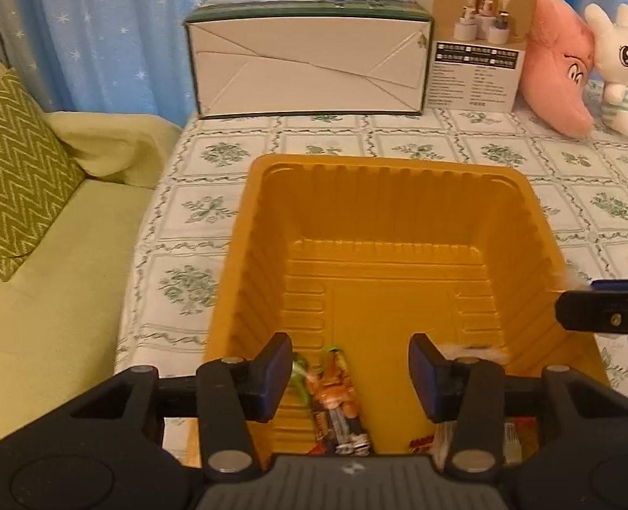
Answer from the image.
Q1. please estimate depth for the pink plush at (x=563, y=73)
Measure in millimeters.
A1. 434 millimeters.

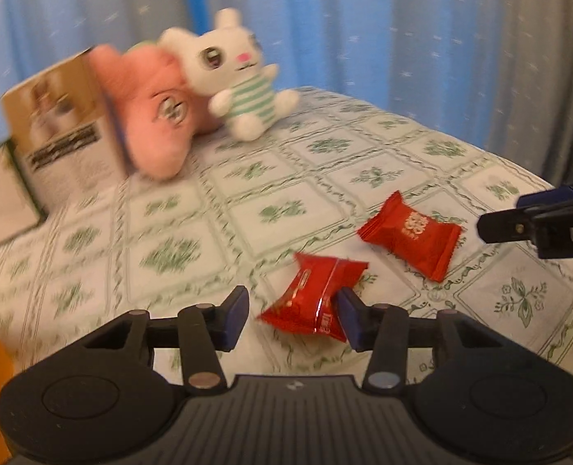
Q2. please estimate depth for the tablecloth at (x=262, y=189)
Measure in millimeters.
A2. 293 millimeters.

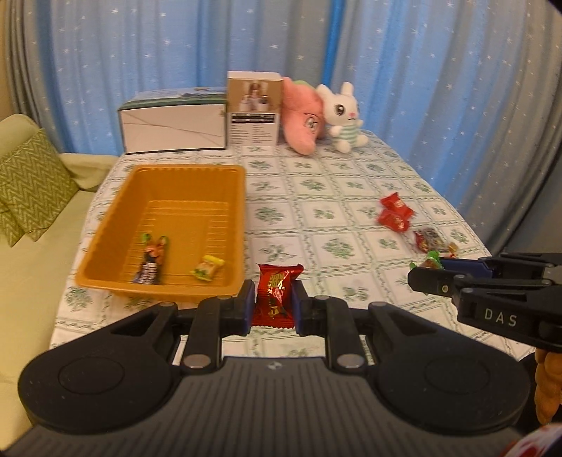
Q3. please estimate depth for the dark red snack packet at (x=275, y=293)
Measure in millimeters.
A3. 140 millimeters.

